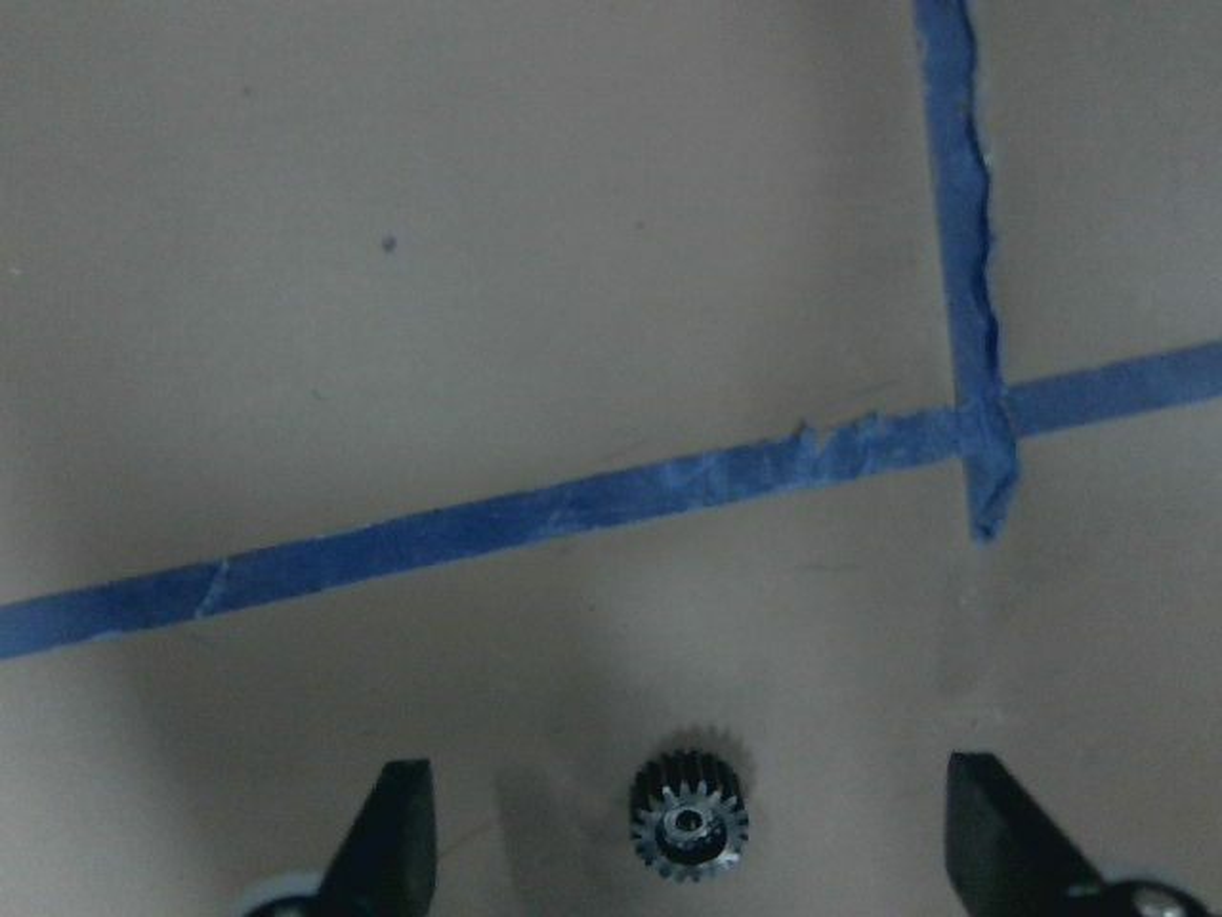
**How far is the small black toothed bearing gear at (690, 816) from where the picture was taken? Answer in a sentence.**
Its depth is about 6.6 inches.

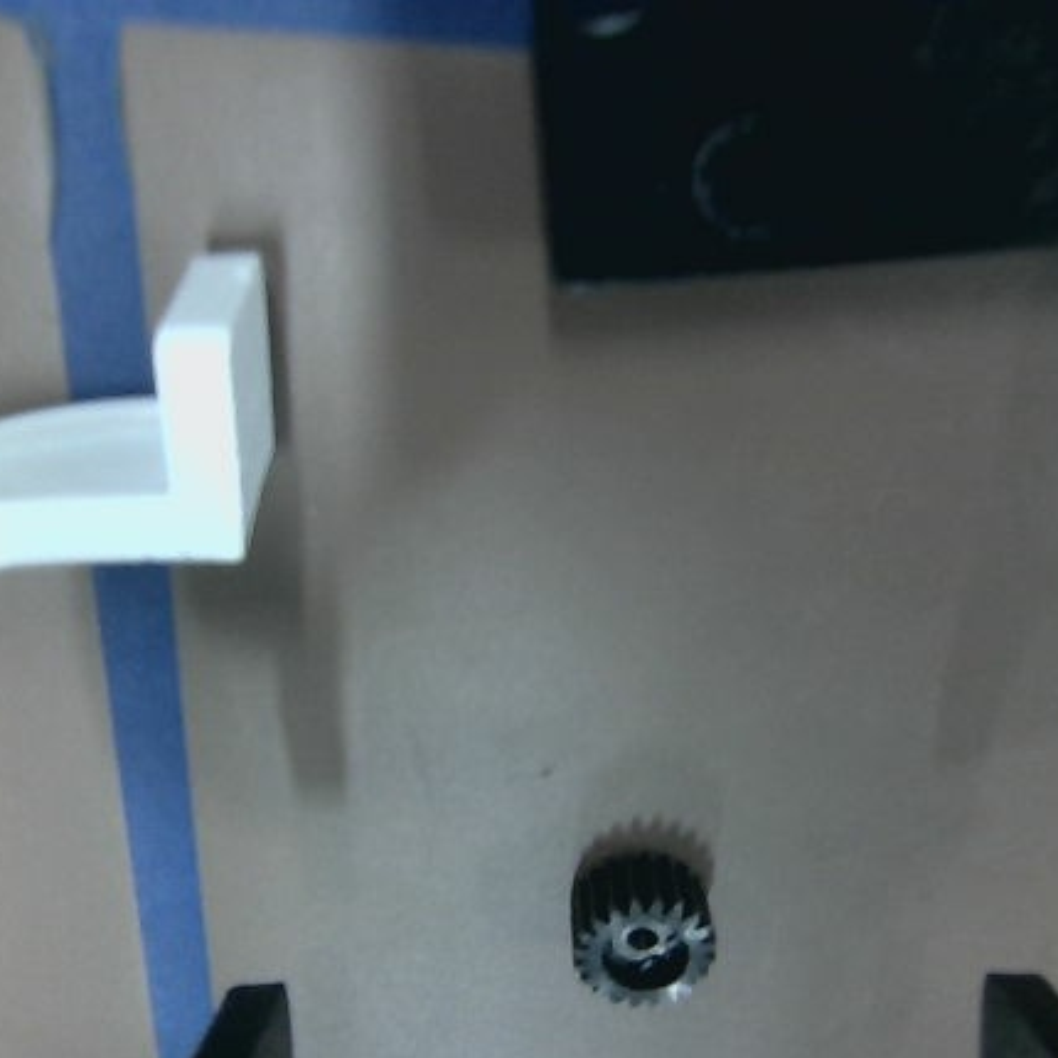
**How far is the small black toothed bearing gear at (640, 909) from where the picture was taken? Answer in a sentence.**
Its depth is about 6.6 inches.

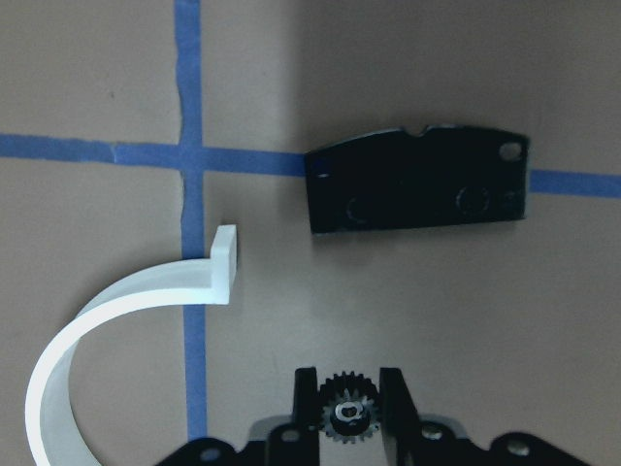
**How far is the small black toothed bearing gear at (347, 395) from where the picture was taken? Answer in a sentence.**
Its depth is about 5.8 inches.

